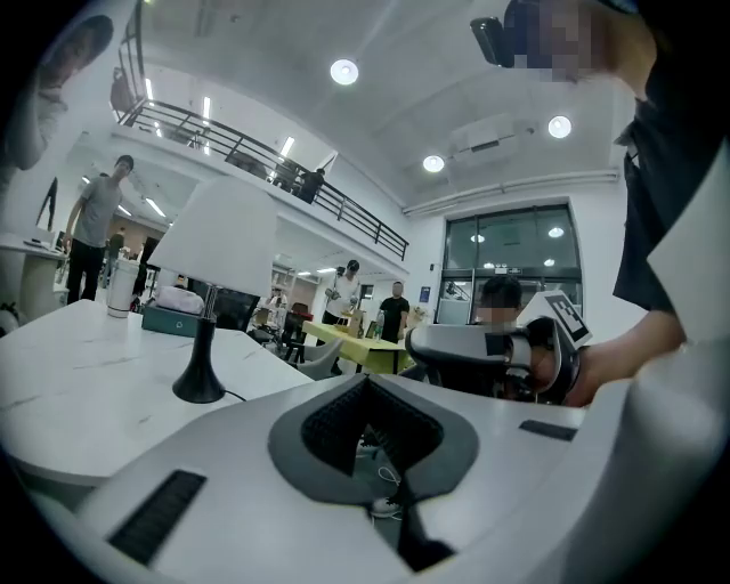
Q: Between the surface at (374, 170) and the surface at (302, 168), which is nearer the lens?
A: surface at (302, 168)
Q: how far is it the surface at (387, 188) to the surface at (302, 168)
In meters, please. Just the number.
A: 2.62
Q: Find the distance between the surface at (484, 229) and the camera. In meters, please. Just the number.
A: 4.13
Q: please estimate depth for the surface at (387, 188)
In meters, please. Just the number.
A: 4.75
Q: Determine the distance from the surface at (503, 160) to the surface at (454, 163). In meters, please. Just the number.
A: 1.24
Q: Could you tell me how far apart the surface at (374, 170) and the surface at (303, 235) really are (meters)? Just the number.
A: 2.95
Q: More than 2 m between the camera and the surface at (454, 163)?
A: yep
Q: How far does the camera sit from the surface at (303, 235) (meters)? Just the number.
A: 3.48
